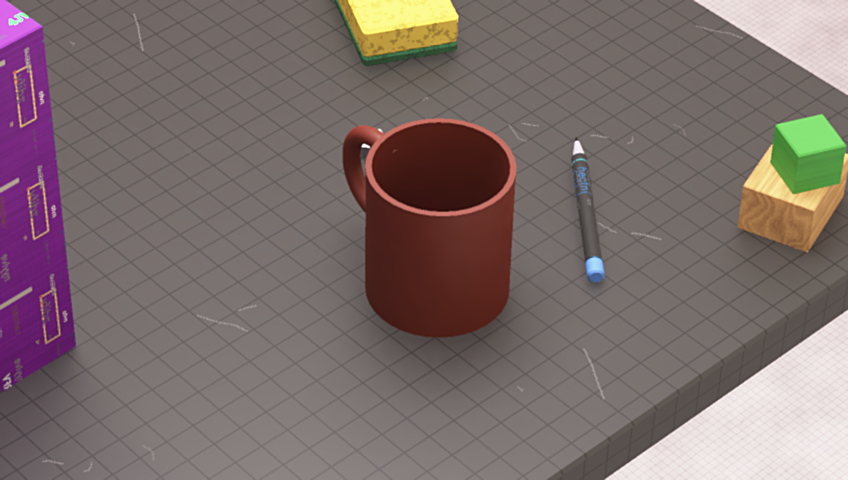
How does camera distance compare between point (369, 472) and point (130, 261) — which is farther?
point (130, 261)

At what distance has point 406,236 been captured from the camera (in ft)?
4.066

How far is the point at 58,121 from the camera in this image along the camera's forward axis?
1405mm

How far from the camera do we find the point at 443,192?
1.311m

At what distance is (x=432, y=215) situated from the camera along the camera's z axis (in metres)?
1.225

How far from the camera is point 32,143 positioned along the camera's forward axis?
1.169 meters

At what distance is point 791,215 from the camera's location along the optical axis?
1324 mm

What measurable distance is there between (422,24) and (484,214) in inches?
9.27

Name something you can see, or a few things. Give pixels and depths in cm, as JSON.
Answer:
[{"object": "pen", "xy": [587, 214], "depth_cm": 134.0}, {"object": "mug", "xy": [429, 249], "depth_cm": 124.0}]

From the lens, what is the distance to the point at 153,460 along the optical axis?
1213 millimetres

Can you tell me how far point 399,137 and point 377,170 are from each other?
0.021 meters

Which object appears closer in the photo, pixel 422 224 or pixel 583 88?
pixel 422 224

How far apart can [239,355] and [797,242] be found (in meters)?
0.306

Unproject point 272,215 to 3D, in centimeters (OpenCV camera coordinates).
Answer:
(-8.2, -1.3, 134.9)

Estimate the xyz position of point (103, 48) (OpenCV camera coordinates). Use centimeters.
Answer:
(-18.7, -11.2, 145.6)

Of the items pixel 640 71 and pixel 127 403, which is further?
pixel 640 71

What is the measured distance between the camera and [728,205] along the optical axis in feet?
4.468

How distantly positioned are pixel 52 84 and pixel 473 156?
281 mm
